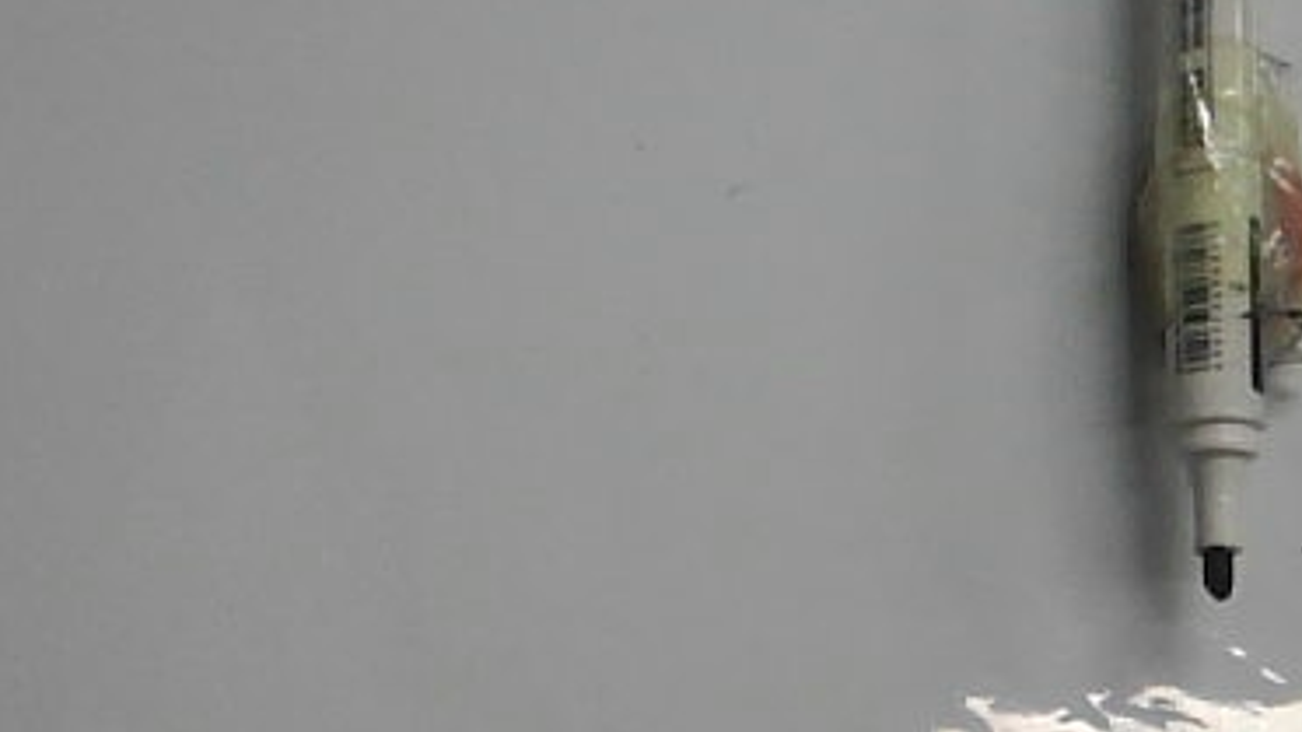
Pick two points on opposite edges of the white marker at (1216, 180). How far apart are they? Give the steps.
Real span ≈ 2.7 cm
Opposite edges: (1136, 194), (1301, 167)
Span in the image = √((1301 − 1136)² + (194 − 167)²) = 167 px
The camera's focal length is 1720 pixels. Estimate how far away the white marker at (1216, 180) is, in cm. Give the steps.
Distance = focal length × real span / span in the image = 1720 × 2.7 / 167 = 27.8 cm
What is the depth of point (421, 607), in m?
0.281
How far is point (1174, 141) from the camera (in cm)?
27.2
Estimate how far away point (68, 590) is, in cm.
28.2
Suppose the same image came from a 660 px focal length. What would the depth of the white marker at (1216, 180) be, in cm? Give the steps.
Distance = focal length × real span / span in the image = 660 × 2.7 / 167 = 10.7 cm
